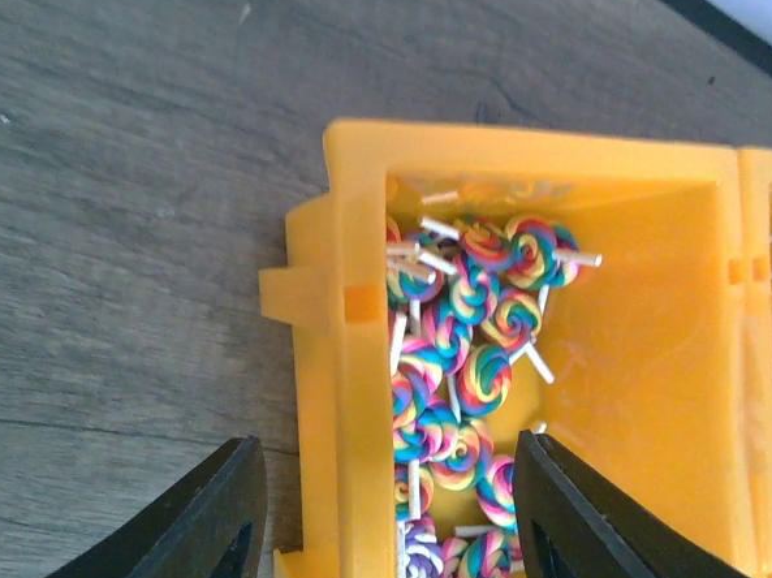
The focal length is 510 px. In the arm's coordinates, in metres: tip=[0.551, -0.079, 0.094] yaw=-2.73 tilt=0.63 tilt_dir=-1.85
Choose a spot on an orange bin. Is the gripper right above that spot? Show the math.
Orange bin: pixel (659, 346)
Spot straight below the gripper: (386, 461)
Gap right in the picture ≈ 0.104 m
Gap up in the picture ≈ 0.014 m
Picture right, in the arm's axes = (cos(yaw), sin(yaw)) = (cos(-2.73), sin(-2.73)) = (-0.916, -0.400)
Picture up, in the arm's axes = (-sin(yaw), cos(yaw)) = (0.400, -0.916)
Move = gap right × picture right + gap up × picture up = 0.104 × (-0.916, -0.400) + 0.014 × (0.400, -0.916) = (-0.090, -0.054) m
Target = tip + move = (0.551, -0.079) + (-0.090, -0.054) = (0.461, -0.133) m
Length of the move = √((-0.090)² + (-0.054)²) = 0.105 m
Lined up (within 0.02 m)? 0.105 ≥ 0.02, so no
